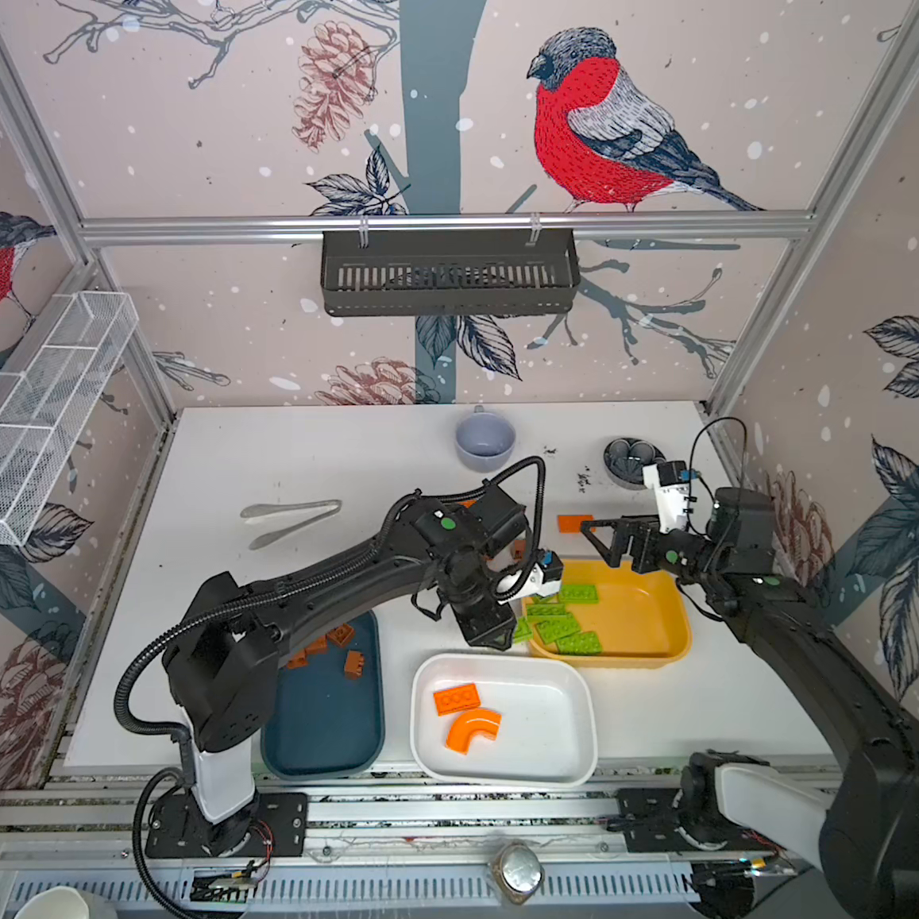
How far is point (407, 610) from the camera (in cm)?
94.6
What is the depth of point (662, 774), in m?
0.807
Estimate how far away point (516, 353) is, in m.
1.206
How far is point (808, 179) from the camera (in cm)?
92.1
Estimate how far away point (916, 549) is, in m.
0.769
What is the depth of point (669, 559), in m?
0.736
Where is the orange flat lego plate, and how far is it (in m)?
(463, 696), 0.844 m
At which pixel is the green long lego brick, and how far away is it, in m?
(588, 641), 0.898 m
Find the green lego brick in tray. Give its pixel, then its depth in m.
(551, 632), 0.904 m
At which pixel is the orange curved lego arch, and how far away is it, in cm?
(484, 721), 82.8 cm
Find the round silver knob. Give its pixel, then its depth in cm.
(518, 872), 61.6 cm
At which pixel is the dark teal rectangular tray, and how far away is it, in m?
(318, 720), 0.817 m
